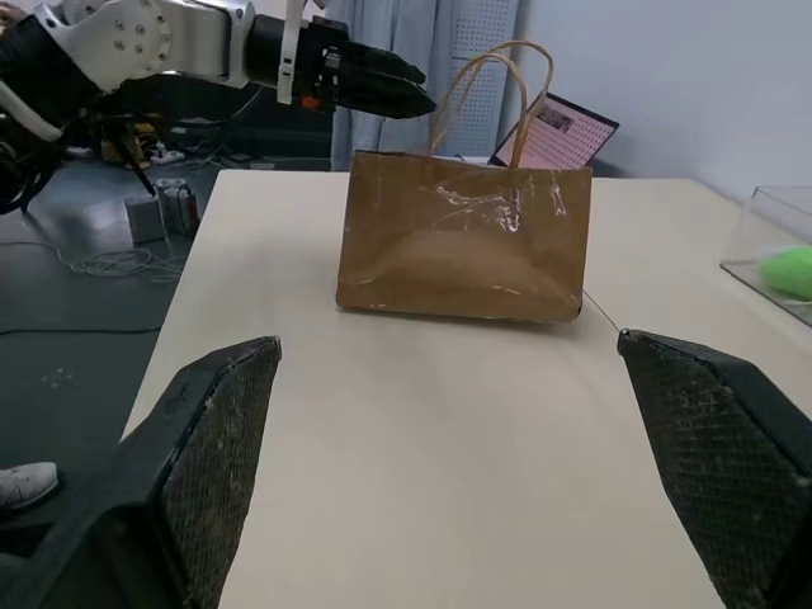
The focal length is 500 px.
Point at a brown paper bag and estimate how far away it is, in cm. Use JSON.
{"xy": [449, 237], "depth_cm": 41.0}
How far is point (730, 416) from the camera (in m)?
0.068
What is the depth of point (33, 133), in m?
0.332
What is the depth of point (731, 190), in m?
0.749
